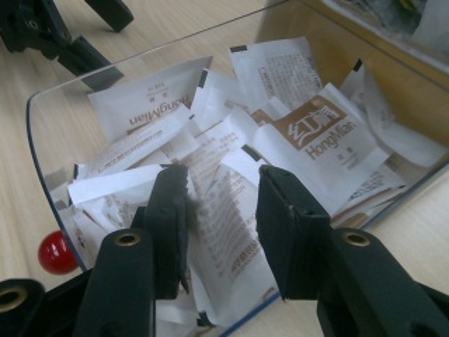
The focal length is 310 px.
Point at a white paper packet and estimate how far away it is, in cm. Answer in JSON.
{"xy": [129, 104], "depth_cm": 15.9}
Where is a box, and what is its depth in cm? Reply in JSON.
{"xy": [439, 97], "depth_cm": 13.5}
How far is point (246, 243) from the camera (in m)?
0.103
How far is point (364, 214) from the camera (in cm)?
12.0
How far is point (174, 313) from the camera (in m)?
0.095
